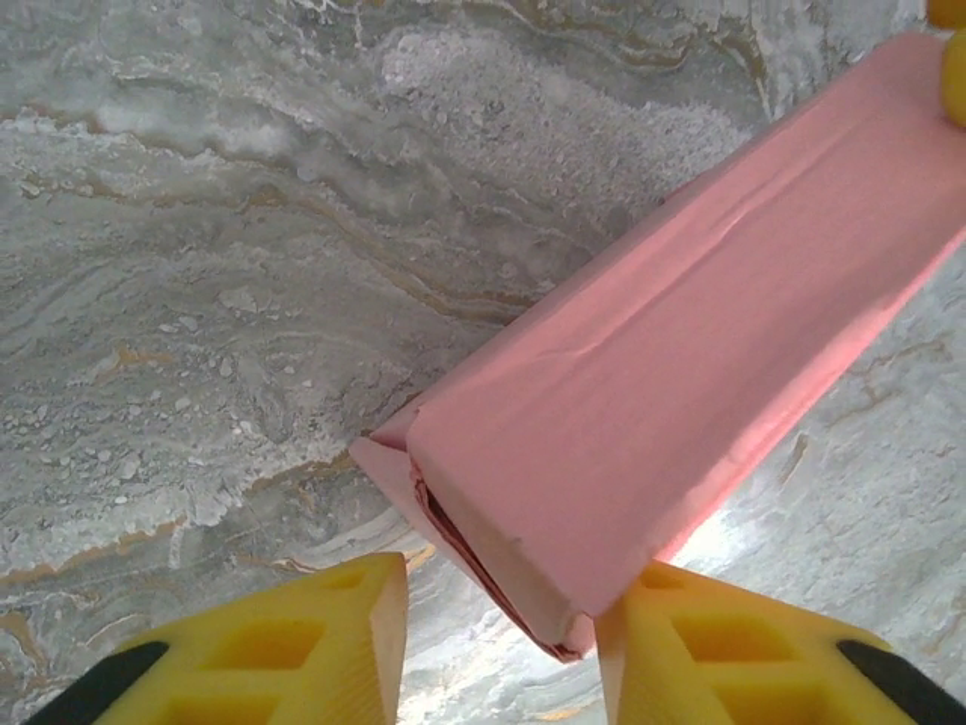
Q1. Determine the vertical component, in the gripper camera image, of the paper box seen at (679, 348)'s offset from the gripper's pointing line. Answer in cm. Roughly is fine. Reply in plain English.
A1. Aligning the fingers with the paper box seen at (679, 348), as seen in the wrist camera, takes a vertical move of 3 cm up.

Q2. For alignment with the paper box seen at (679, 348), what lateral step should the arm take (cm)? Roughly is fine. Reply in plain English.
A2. In the left-right direction, the paper box seen at (679, 348) is displaced from the claw by 3 cm right.

